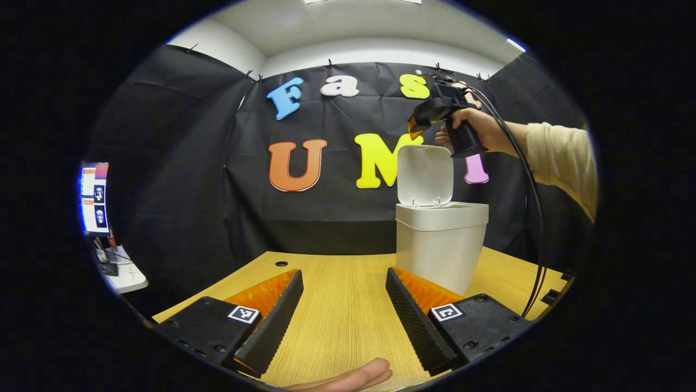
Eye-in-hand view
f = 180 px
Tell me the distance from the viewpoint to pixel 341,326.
26.4 cm

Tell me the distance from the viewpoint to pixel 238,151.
76.2 cm

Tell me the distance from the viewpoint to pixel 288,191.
77.0 cm

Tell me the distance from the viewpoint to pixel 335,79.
79.8 cm

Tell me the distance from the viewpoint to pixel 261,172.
77.7 cm

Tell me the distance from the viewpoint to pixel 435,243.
27.8 cm

